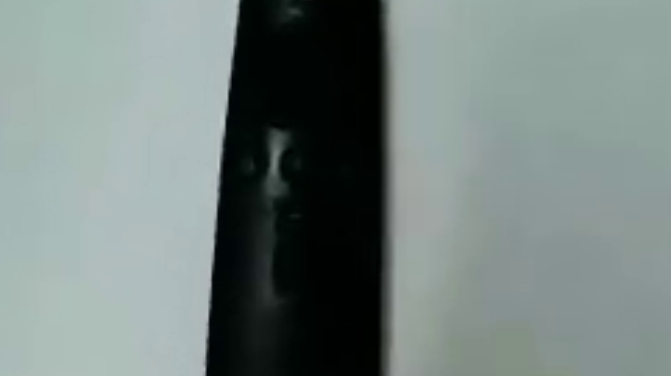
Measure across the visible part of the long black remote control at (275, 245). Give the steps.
Actual span ≈ 3.5 cm
Endpoints: (215, 245), (382, 247)
Span in the image = √((382 − 215)² + (247 − 245)²) = 167 px
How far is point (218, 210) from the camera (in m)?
0.13
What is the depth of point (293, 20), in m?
0.13
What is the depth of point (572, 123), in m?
0.15
